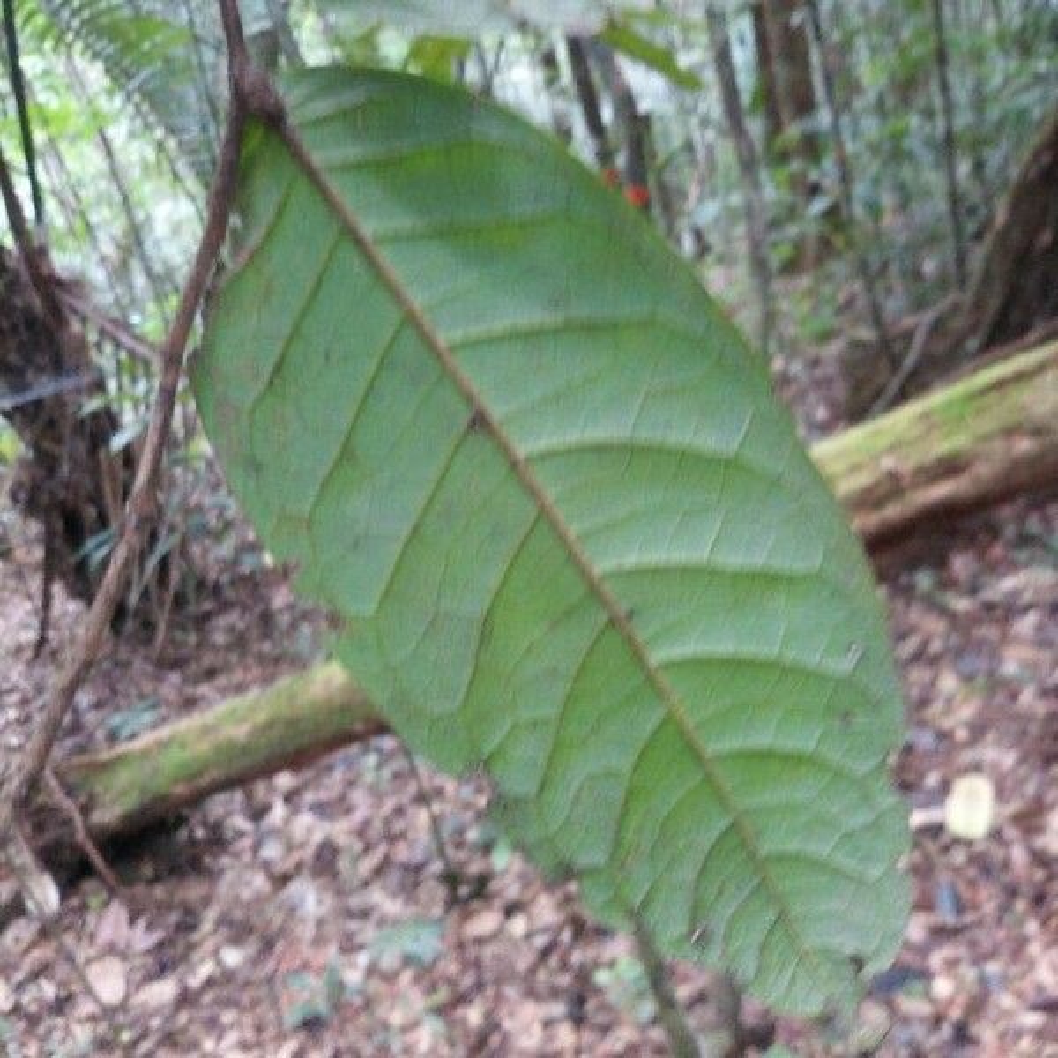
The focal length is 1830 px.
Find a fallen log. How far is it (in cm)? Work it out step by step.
Pixel: (208, 753)
Edge pixels: (32, 820), (364, 693)
Size in the image = √((364 − 32)² + (820 − 693)²) = 355 px
Actual size ≈ 76.8 cm
Distance from the camera = focal length × actual size / size in the image = 1830 × 76.8 / 355 = 395.9 cm
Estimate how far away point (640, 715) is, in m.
1.682
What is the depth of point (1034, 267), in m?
4.593
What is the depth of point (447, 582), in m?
1.667
